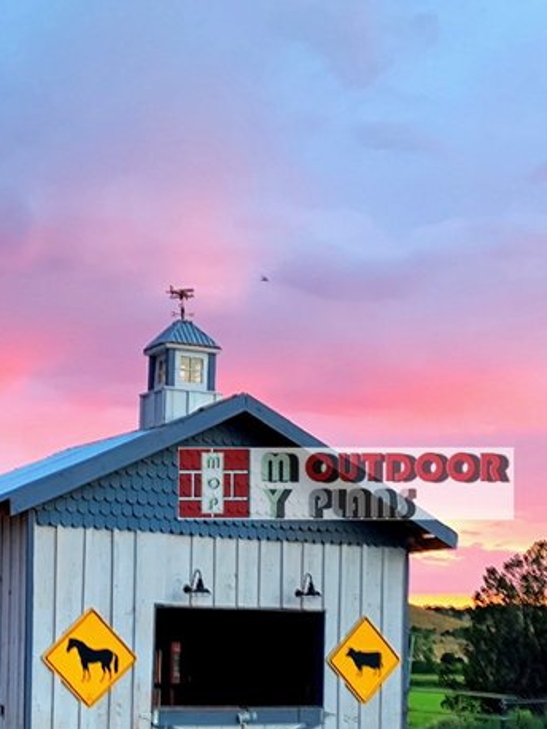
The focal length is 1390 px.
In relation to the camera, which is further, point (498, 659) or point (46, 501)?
point (498, 659)

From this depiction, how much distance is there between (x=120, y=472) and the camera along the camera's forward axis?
14.0 meters

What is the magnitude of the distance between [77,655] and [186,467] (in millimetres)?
2249

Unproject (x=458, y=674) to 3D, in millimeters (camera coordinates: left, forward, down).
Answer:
(-5465, 40608, 9152)

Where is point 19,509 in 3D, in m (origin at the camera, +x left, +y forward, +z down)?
(2.39, 13.06, 1.37)

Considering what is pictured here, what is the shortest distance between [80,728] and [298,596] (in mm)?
2829

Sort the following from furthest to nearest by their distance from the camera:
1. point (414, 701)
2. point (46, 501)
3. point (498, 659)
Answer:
point (414, 701), point (498, 659), point (46, 501)

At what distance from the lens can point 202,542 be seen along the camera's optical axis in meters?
14.4

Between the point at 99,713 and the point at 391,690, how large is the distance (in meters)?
3.64

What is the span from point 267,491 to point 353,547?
127 cm

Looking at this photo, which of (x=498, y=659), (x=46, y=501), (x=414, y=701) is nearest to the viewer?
(x=46, y=501)

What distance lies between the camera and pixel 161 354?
58.1 feet

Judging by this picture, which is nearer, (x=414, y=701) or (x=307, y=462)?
(x=307, y=462)

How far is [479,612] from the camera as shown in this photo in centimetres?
3468

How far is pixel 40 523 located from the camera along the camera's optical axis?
13.5 m

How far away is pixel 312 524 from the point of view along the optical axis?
15.2 m

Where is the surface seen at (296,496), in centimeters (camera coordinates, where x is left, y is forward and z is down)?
(-25, 1513, 144)

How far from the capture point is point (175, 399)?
17411 mm

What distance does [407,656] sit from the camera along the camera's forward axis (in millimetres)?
15669

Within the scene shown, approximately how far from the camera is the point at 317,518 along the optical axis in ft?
49.8

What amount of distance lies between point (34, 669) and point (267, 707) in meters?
2.79

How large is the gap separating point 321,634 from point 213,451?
7.86 ft

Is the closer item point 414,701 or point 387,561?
point 387,561
